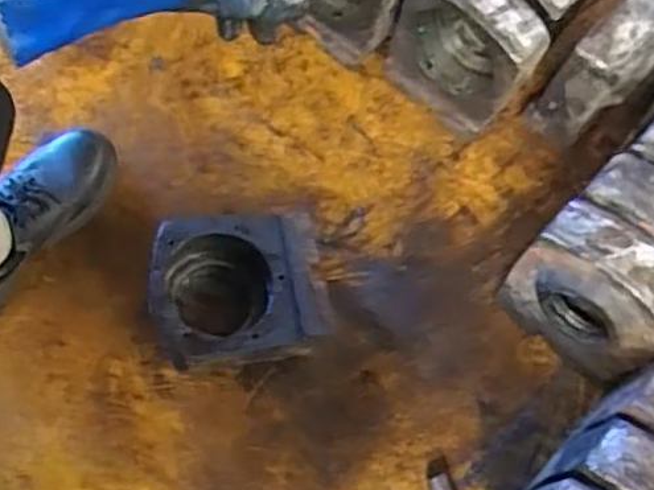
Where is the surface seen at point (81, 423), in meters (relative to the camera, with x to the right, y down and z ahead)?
(-0.278, 0.202, 0.867)

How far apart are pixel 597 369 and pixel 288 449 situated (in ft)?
1.22

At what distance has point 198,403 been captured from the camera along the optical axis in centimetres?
89.6

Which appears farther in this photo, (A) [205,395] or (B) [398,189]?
(B) [398,189]

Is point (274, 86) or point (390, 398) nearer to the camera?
point (390, 398)

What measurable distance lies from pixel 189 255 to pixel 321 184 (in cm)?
20.3

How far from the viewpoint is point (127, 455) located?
33.96 inches

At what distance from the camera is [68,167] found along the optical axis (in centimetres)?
93.0

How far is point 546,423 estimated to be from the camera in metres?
0.94

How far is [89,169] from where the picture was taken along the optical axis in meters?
0.94

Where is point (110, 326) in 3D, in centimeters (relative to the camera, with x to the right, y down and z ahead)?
(-25.5, 9.6, 91.1)

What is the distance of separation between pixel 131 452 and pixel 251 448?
5.33 inches

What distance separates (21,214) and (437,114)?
533 mm

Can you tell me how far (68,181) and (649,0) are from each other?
0.68m

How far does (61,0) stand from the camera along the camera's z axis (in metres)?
0.46

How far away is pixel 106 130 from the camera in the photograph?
993mm

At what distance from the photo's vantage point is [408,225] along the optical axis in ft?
3.35

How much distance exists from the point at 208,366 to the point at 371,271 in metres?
0.23

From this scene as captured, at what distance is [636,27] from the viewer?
0.92m

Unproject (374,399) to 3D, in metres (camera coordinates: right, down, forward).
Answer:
(0.054, 0.179, 0.923)
